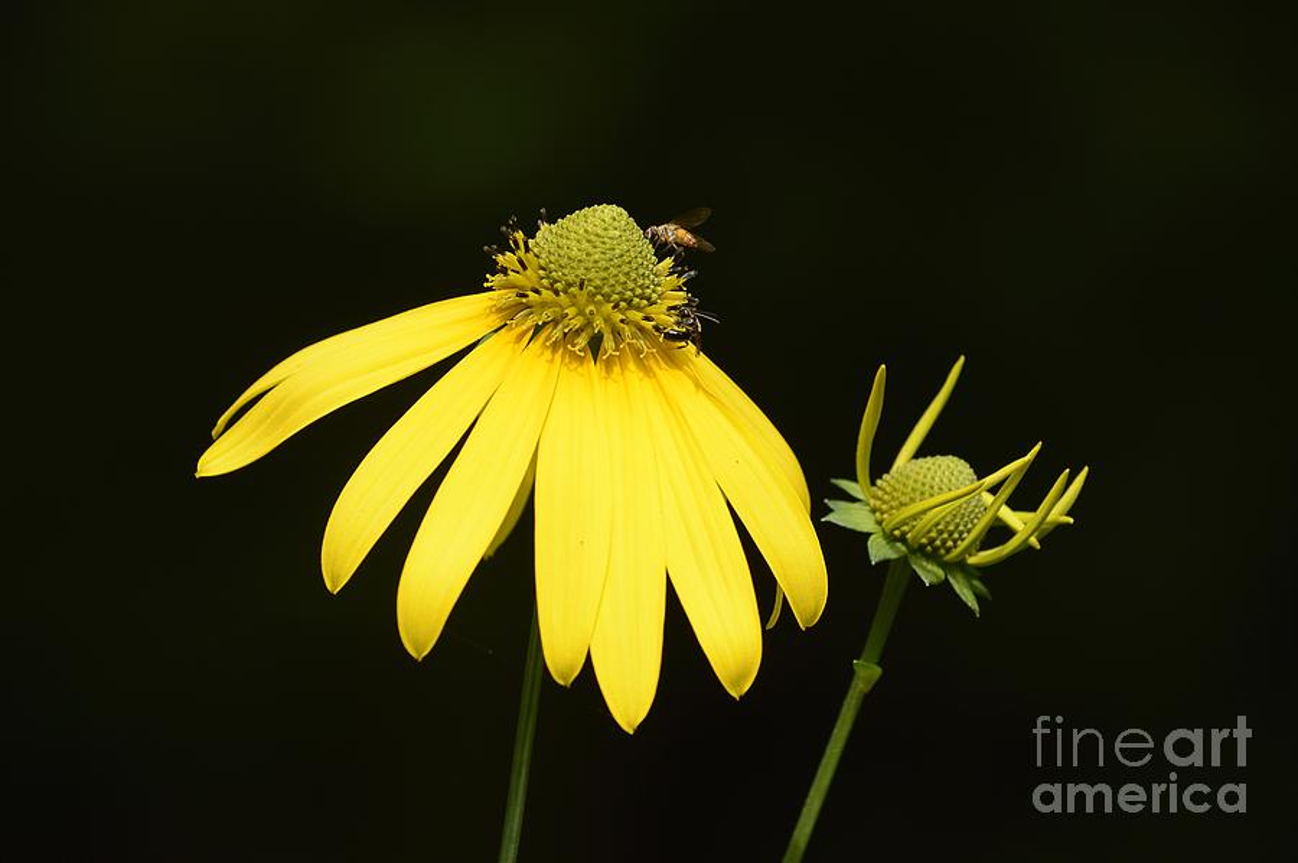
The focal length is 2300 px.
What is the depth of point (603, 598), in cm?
26.8
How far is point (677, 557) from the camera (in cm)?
27.8
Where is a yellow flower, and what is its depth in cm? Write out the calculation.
Pixel: (583, 452)
Edges: (306, 348), (825, 582)
Apparent size = sqrt((825 - 306)**2 + (582 - 348)**2) = 569 px
Physical size ~ 7.1 cm
Depth = focal length * physical size / apparent size = 2300 * 7.1 / 569 = 28.7 cm
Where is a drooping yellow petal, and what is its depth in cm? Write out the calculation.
Pixel: (630, 563)
Edges: (625, 358), (630, 730)
Apparent size = sqrt((630 - 625)**2 + (730 - 358)**2) = 372 px
Physical size ~ 4.4 cm
Depth = focal length * physical size / apparent size = 2300 * 4.4 / 372 = 27.2 cm
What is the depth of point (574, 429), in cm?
28.9
